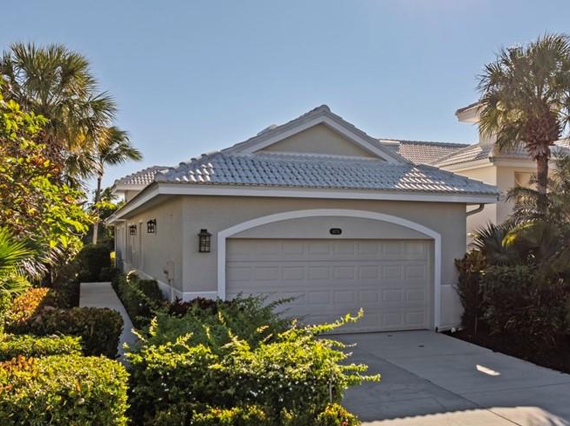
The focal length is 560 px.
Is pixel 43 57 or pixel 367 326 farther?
pixel 43 57

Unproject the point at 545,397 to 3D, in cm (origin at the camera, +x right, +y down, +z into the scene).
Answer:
(355, 252, 716)

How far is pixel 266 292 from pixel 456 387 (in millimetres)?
4942

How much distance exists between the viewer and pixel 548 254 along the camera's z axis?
997 cm

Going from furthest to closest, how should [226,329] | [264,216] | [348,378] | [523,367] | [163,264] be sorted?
[163,264] > [264,216] > [523,367] > [226,329] > [348,378]

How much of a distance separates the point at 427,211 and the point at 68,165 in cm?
1307

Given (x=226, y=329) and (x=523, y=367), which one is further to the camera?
(x=523, y=367)

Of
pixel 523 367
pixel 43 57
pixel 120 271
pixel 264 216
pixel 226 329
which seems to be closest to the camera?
pixel 226 329

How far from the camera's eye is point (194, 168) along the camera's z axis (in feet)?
37.9

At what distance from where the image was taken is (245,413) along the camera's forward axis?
4.89 metres

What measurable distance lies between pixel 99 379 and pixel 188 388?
0.97 metres

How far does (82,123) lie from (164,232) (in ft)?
21.0

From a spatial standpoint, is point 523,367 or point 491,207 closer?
point 523,367

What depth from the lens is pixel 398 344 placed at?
35.5 ft

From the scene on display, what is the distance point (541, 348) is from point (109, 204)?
7.71 metres

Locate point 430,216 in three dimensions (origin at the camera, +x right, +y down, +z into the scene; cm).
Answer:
(330, 9, 1236)

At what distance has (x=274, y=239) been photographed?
1167 centimetres

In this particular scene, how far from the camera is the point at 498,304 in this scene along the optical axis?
1062 centimetres

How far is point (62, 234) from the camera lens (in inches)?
269

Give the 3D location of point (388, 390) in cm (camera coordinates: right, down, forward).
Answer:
(143, 247, 750)

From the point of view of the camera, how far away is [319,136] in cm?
1356

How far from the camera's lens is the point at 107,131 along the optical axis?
64.8 feet

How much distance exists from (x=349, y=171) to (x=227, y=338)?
708cm
